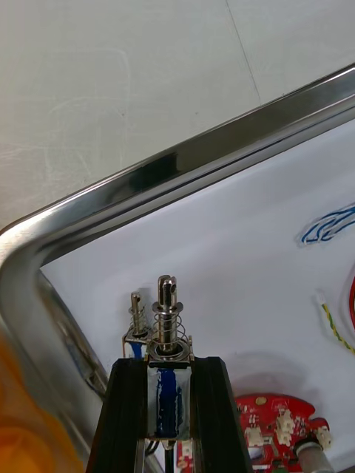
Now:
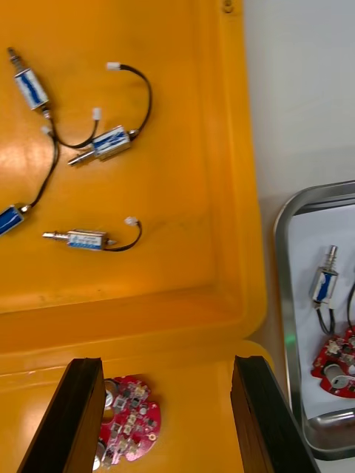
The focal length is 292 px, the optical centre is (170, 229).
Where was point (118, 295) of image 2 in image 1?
out of view
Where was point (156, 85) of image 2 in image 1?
out of view
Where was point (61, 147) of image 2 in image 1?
out of view
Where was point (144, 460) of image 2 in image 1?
out of view
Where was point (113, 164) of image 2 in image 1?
out of view
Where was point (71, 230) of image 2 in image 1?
out of view
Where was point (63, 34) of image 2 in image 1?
out of view
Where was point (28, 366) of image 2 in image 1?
out of view
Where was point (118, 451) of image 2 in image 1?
out of view
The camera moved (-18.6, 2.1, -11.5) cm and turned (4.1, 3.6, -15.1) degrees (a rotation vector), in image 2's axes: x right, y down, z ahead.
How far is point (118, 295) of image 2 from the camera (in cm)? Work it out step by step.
Match in image 1: out of view, so can't triangulate
Depth by eye ≈ 26.6 cm
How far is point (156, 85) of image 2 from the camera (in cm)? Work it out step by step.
Match in image 1: out of view, so can't triangulate
Depth by eye ≈ 24.2 cm
